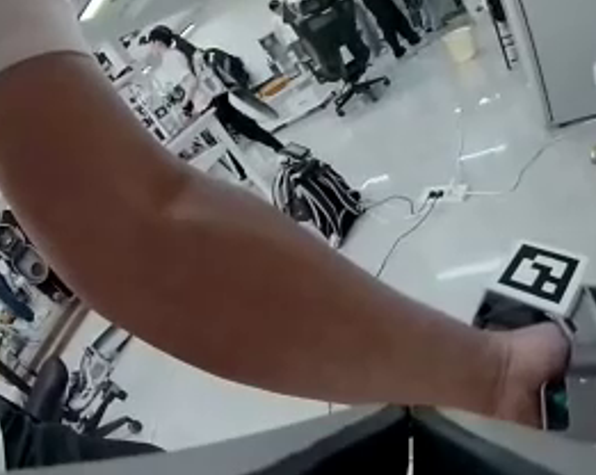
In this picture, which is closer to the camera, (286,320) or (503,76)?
(286,320)

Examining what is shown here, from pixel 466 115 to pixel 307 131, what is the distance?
6.545ft

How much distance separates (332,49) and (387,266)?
2377mm

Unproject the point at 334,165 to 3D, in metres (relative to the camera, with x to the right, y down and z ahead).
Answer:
(0.246, -0.510, 2.431)

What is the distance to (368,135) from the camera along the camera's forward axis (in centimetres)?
248.0

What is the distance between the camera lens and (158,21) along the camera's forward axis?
560.1 cm

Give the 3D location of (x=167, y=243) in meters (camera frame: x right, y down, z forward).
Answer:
(-0.067, 0.003, 0.183)

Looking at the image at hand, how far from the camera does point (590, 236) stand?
805 mm

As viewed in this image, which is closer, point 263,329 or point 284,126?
point 263,329

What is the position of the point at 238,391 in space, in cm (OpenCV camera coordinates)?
(-26.8, 63.6, 142.6)

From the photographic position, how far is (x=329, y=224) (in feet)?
5.258

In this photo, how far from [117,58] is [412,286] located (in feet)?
20.743

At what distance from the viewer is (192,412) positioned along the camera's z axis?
1521 mm

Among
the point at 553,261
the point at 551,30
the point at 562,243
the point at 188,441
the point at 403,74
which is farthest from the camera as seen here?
the point at 403,74

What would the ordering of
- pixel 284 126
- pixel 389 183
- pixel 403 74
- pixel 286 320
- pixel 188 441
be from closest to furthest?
pixel 286 320 < pixel 188 441 < pixel 389 183 < pixel 403 74 < pixel 284 126

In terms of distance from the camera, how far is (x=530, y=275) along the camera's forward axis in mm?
216

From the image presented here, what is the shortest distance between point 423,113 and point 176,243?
2.395 meters

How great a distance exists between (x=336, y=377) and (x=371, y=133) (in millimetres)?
2492

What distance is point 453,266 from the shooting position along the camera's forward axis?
1102mm

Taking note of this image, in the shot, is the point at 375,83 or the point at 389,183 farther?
the point at 375,83

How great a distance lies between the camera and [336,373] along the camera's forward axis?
19.9 cm

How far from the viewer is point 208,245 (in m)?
0.186

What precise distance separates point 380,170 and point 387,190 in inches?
10.36
